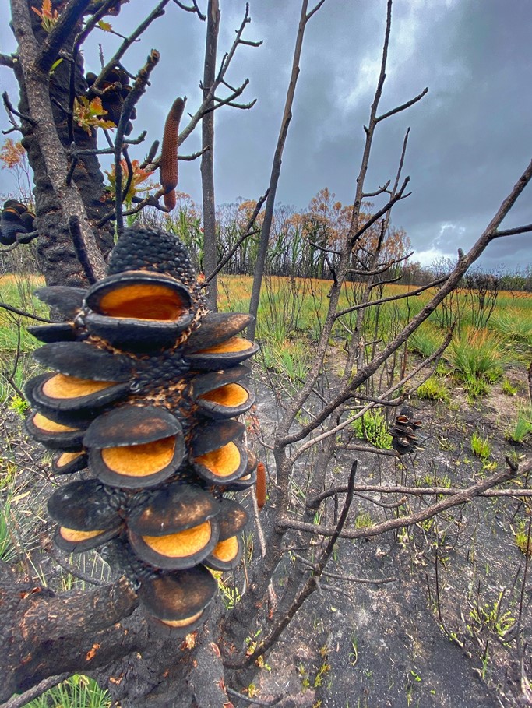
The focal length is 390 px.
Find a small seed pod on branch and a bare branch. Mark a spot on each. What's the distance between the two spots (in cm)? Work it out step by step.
Small seed pod on branch: pixel (170, 153), depth: about 33.2 cm
Bare branch: pixel (309, 582), depth: about 33.7 cm
Gap in the image plane: about 38.9 cm
Depth gap = 33.7 - 33.2 = 0.5 cm
Straight-line distance = sqrt(gap in the image plane^2 + depth gap^2) = sqrt(38.9^2 + 0.5^2) = 38.9 cm
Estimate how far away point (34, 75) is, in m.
0.38
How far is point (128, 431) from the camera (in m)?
0.21
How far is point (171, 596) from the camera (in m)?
0.23
